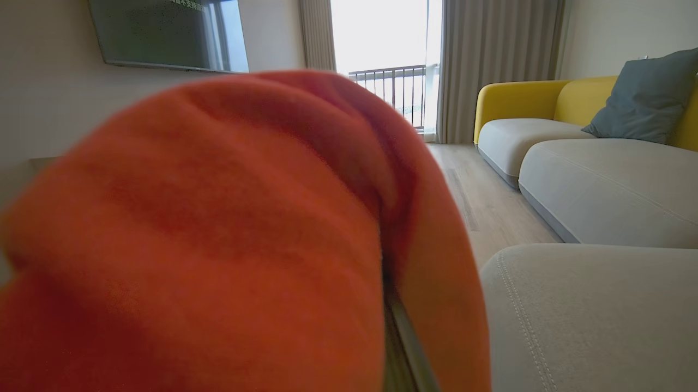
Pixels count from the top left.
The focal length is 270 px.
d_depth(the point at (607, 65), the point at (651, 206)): 138 centimeters
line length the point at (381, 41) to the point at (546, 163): 251 centimeters
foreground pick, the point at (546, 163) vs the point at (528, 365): the point at (528, 365)
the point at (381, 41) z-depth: 303 centimeters
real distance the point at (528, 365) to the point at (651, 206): 63 centimeters
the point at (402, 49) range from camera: 303 centimeters
